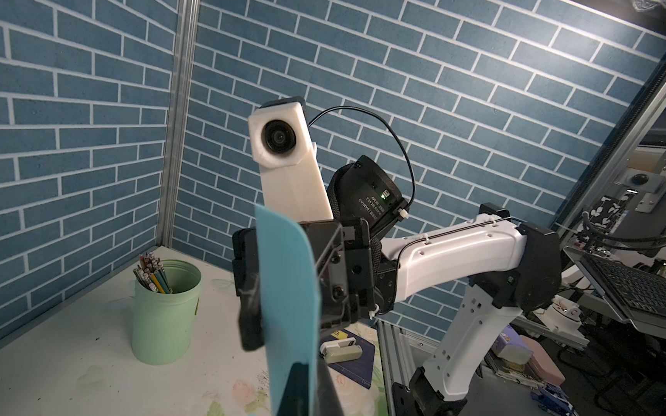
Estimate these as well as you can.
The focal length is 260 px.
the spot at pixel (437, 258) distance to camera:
31.3 centimetres
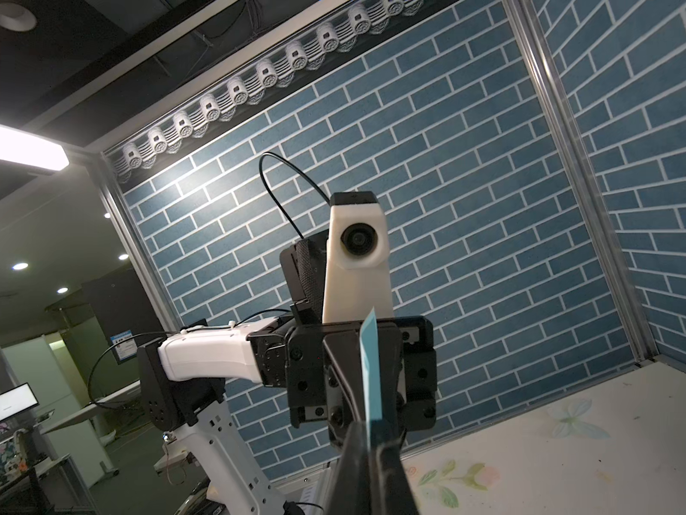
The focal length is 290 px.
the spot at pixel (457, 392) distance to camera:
67.8 centimetres
